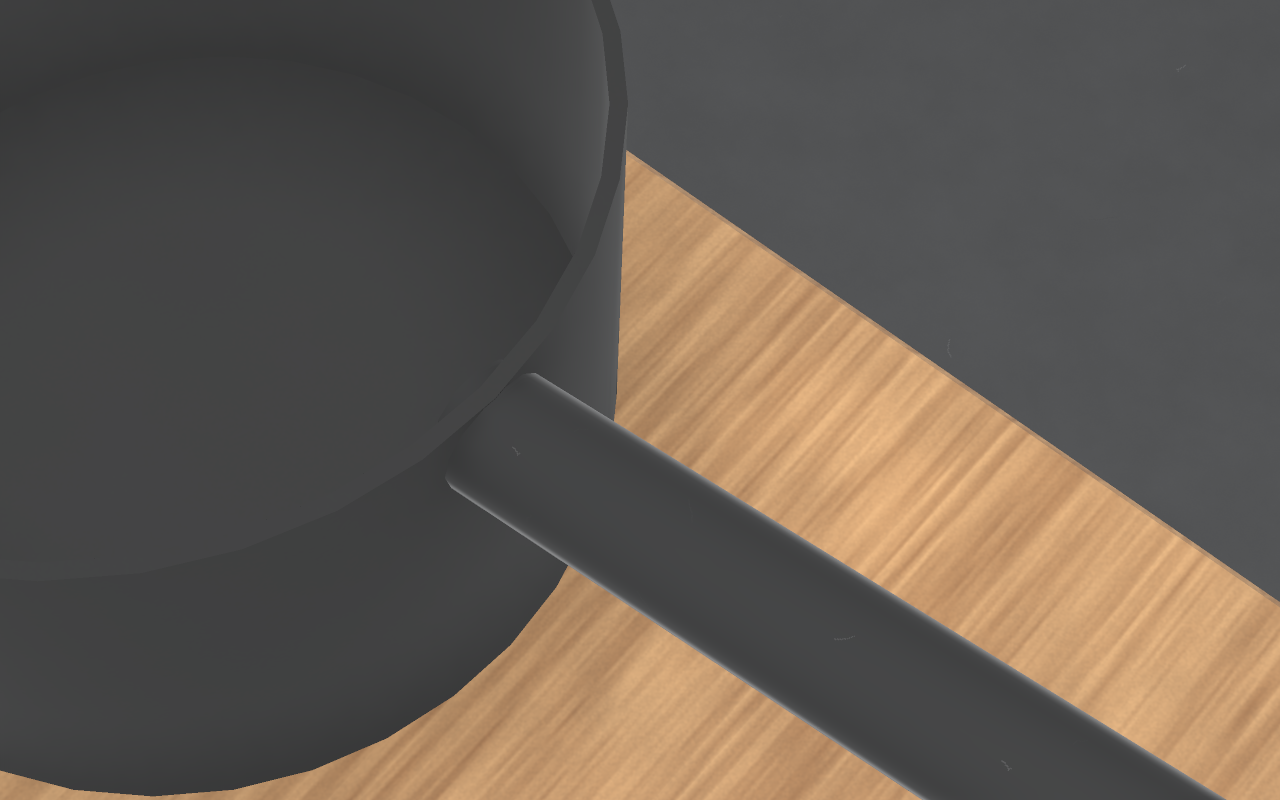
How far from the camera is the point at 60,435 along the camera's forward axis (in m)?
0.469

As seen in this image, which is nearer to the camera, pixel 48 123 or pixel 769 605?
pixel 769 605

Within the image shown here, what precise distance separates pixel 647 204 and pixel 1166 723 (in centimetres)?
14.7

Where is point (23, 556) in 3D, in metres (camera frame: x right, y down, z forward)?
(-0.115, 0.029, 0.456)

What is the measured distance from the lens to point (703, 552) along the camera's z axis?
347 millimetres

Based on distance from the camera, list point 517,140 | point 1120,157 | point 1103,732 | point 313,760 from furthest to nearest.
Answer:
point 1120,157 → point 517,140 → point 313,760 → point 1103,732

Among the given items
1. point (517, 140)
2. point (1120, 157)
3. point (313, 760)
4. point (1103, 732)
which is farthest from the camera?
point (1120, 157)

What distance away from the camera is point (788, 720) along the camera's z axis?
0.445 meters

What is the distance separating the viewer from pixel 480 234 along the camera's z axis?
1.613ft

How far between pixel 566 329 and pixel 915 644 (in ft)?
0.271

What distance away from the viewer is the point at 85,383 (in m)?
0.475

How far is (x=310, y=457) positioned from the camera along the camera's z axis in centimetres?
46.7

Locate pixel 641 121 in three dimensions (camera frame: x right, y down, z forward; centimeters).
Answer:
(0.1, -15.7, 138.1)

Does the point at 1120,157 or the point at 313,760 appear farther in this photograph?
the point at 1120,157

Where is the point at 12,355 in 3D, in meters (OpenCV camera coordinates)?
(-0.122, -0.009, 0.478)

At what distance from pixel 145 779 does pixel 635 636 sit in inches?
3.62

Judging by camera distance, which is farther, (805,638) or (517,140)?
(517,140)

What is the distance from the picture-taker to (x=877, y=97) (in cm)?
138.9

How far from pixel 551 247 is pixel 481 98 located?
1.29 inches

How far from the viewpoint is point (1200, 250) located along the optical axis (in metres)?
1.338

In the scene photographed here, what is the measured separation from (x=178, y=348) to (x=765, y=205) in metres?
0.894

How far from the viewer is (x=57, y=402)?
473mm

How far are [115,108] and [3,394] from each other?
7.0 centimetres
